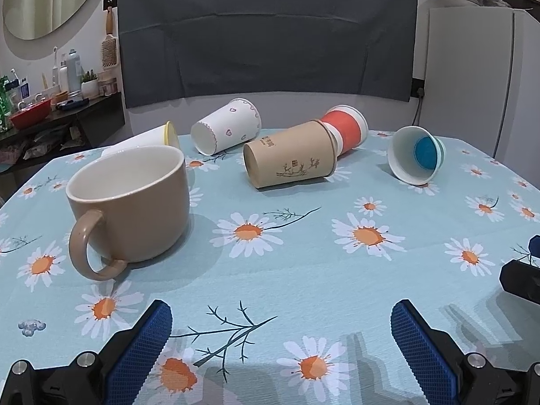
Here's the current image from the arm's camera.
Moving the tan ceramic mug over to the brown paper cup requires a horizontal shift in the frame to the right.
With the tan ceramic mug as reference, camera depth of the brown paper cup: farther.
